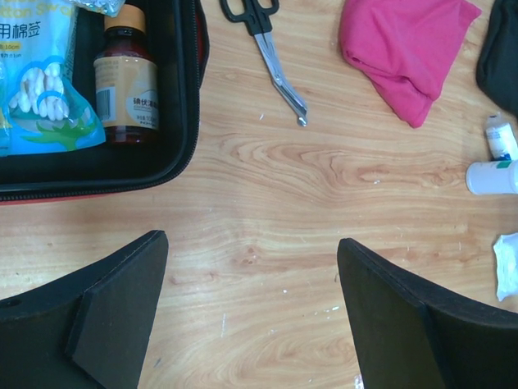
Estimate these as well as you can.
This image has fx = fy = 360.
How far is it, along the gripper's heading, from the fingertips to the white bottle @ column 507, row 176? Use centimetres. 22.9 centimetres
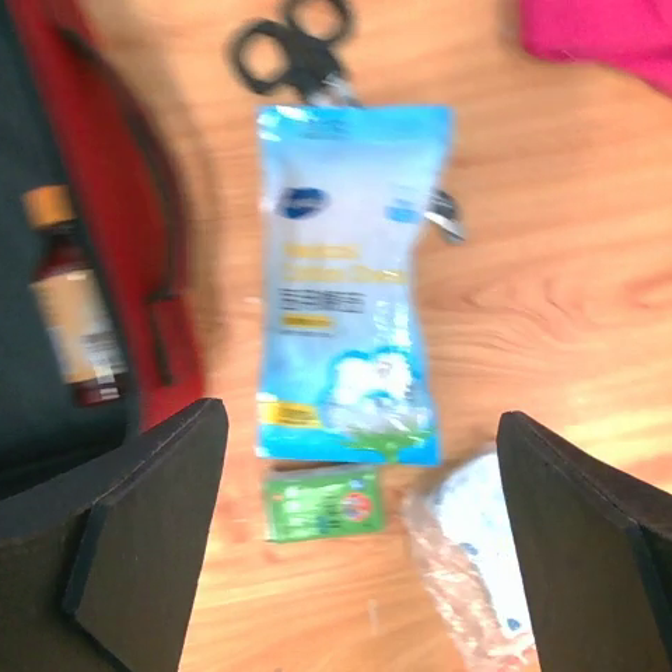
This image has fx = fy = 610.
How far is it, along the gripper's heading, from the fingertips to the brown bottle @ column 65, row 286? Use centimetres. 10.3 centimetres
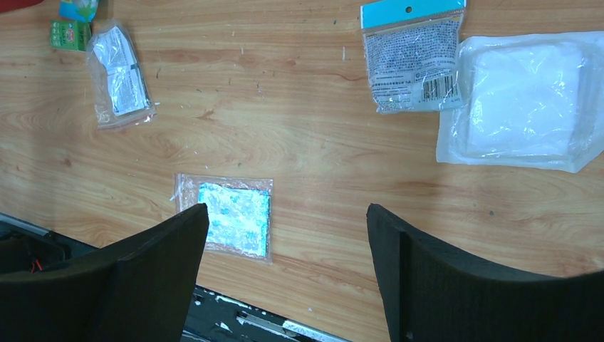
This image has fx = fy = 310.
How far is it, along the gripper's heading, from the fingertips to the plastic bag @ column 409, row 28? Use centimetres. 15.6 centimetres
